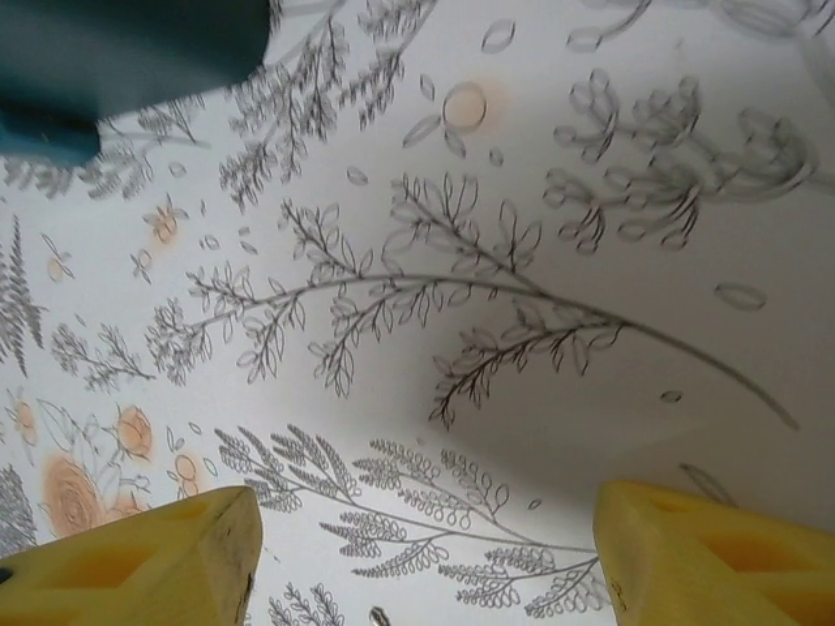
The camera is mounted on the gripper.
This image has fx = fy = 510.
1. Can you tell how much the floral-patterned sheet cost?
No, the photo doesn't show what the patterned sheet cost.
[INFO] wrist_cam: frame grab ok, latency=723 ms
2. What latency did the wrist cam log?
723 ms
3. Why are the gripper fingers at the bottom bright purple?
They aren't purple, they're yellow.
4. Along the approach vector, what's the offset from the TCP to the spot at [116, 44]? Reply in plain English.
The along-axis distance from the fingertips to the spot at [116, 44] works out to 1.7 inches.
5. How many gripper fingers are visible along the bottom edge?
Two gripper fingers are visible.
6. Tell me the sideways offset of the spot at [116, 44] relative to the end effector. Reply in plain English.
Seen from the wrist camera, the spot at [116, 44] is offset from the fingertips by 2.4 inches to the left.
